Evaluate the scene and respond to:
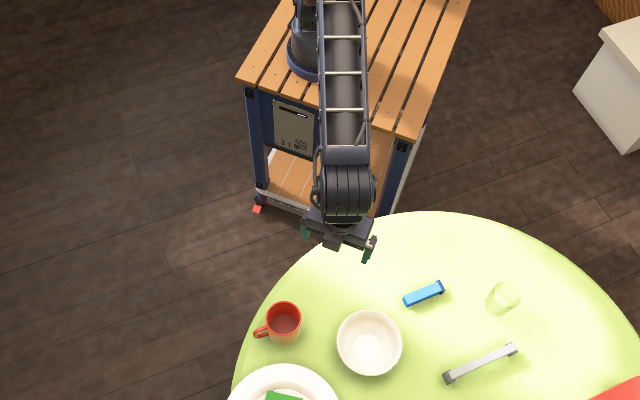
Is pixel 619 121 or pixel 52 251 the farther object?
pixel 619 121

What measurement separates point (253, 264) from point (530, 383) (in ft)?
3.990

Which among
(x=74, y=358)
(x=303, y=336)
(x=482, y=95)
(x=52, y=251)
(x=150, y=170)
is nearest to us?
(x=303, y=336)

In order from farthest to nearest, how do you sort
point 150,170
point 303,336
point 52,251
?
point 150,170, point 52,251, point 303,336

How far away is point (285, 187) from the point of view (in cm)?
228.3

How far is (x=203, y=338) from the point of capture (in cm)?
215.0

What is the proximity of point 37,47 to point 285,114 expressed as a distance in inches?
65.61

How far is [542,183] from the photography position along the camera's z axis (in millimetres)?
2528

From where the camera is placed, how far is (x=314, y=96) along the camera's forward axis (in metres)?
1.652

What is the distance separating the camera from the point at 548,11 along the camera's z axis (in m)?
3.027

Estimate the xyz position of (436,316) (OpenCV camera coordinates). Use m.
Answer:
(0.294, 0.294, 1.443)

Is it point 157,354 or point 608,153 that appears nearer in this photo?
point 157,354

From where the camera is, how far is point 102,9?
290.8 cm

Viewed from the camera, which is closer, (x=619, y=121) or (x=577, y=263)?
(x=577, y=263)

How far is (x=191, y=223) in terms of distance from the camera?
2.370 metres

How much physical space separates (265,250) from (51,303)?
2.752 ft

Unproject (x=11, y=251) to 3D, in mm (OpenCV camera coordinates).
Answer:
(-1229, 205, 2281)

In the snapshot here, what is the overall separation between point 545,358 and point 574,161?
1.442 meters

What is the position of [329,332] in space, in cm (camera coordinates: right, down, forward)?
(2.3, 32.7, 141.3)

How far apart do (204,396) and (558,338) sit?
124.0 cm

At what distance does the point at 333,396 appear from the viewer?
132.2 centimetres

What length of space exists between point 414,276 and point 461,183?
44.13 inches

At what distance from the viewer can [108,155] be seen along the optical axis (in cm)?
250.7
